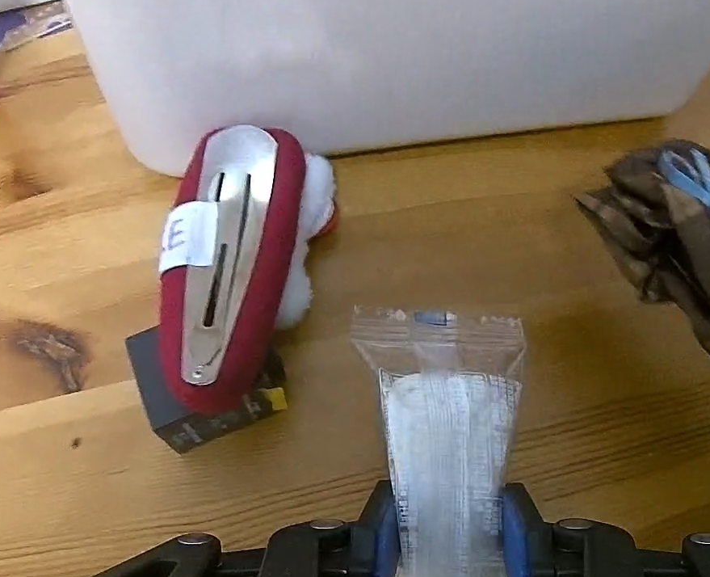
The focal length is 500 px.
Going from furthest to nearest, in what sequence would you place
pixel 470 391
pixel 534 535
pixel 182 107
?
pixel 182 107, pixel 470 391, pixel 534 535

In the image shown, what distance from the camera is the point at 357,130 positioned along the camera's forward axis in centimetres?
19.1

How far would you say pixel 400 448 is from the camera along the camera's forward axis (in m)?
0.115

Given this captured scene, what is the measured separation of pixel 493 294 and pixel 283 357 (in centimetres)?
8.0

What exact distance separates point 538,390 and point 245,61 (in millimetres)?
150

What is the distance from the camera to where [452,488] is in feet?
0.365

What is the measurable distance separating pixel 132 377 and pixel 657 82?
255mm

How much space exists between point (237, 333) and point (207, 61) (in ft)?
0.281

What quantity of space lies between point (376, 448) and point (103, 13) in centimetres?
16.4

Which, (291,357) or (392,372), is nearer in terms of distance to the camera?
(392,372)

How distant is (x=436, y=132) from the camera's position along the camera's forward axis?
202 millimetres

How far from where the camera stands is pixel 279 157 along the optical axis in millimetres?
168

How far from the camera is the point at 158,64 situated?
0.140 meters

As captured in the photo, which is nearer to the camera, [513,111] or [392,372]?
[392,372]

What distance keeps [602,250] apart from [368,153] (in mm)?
108

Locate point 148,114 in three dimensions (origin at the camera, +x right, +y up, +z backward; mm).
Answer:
(-76, 63, -163)

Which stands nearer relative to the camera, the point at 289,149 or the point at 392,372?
the point at 392,372

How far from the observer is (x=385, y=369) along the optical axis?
124 mm

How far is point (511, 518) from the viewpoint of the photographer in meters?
0.097

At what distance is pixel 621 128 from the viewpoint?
0.221 metres

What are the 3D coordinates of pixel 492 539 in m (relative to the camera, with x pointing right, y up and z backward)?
(0.032, -0.061, -0.108)

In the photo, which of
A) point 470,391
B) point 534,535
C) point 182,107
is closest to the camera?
point 534,535

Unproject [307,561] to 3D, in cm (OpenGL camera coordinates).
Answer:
(-1.0, -4.6, -7.7)
